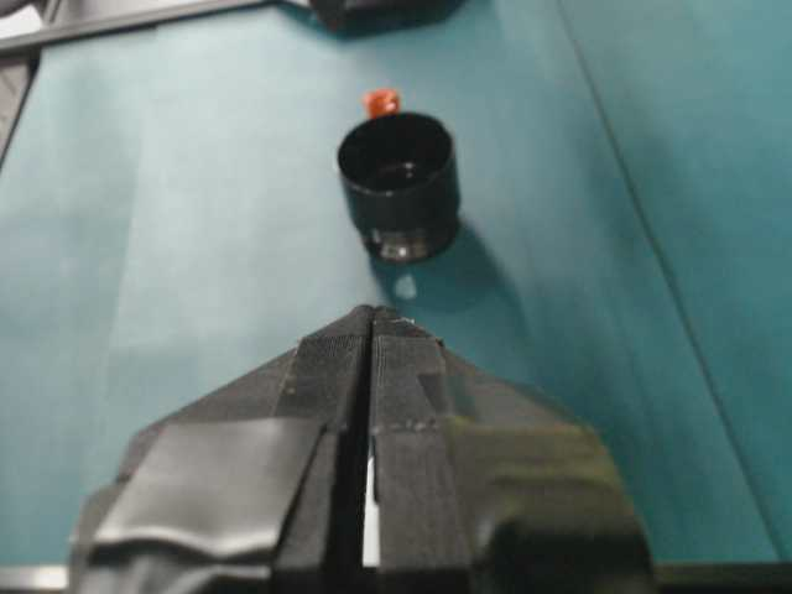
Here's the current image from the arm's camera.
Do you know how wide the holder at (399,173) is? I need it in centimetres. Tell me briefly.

For the holder at (399,173), the width is 6.6 centimetres.

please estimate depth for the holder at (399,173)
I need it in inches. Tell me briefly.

From the viewpoint of this photo, the holder at (399,173) is 20.2 inches away.

